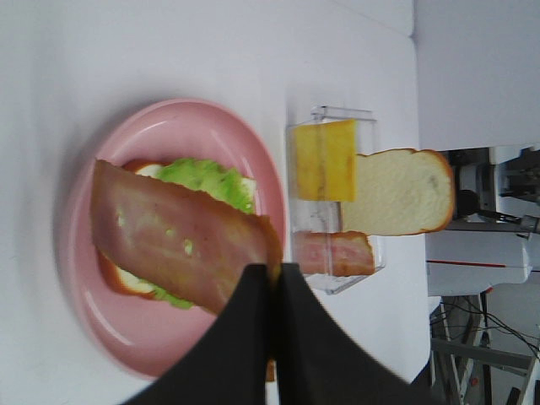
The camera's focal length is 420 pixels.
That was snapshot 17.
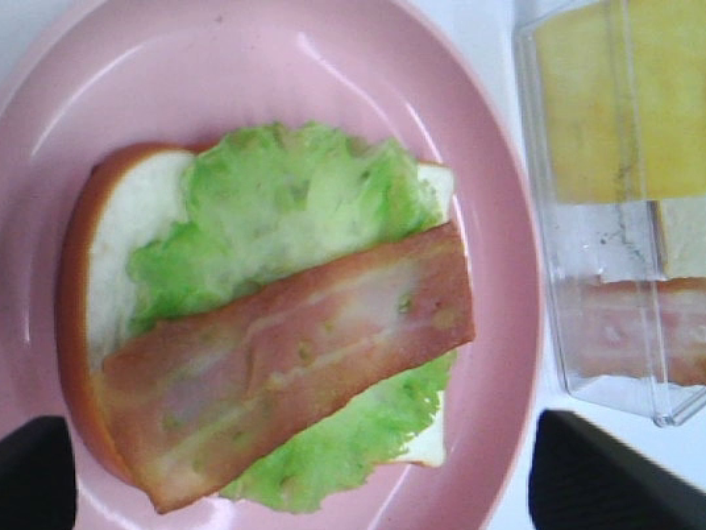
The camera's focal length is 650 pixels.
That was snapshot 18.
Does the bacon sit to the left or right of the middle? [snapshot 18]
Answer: left
